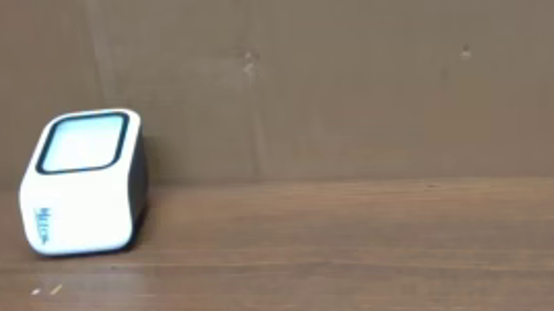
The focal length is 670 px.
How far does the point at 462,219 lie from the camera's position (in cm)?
53.6

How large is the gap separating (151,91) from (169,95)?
0.019 meters

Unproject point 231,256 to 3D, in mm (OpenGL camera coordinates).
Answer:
(-35, -80, -523)

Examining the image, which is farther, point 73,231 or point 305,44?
point 305,44

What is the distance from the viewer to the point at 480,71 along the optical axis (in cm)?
57.5

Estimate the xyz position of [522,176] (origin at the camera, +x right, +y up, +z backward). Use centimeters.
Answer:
(22.1, -1.9, -59.9)

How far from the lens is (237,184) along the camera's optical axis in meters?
0.658

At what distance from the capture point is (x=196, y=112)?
0.647 m

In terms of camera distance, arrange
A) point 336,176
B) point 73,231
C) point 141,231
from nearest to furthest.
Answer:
point 73,231
point 141,231
point 336,176

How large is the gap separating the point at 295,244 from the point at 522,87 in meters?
0.236

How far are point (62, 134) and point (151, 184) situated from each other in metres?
0.119

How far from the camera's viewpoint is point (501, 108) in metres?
0.582

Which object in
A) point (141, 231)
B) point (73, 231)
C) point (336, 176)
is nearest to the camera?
point (73, 231)

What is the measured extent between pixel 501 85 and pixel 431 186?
0.347 feet

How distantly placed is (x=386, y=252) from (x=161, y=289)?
0.170 metres

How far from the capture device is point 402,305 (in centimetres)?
43.3

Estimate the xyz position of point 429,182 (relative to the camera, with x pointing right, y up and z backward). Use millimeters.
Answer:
(140, -25, -612)

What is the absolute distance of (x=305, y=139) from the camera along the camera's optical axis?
0.632 m

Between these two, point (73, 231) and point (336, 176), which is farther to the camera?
point (336, 176)

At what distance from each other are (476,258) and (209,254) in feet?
0.676

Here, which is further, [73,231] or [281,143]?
[281,143]

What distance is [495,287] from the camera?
1.448 ft

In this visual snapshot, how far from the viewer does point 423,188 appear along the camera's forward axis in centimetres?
59.9
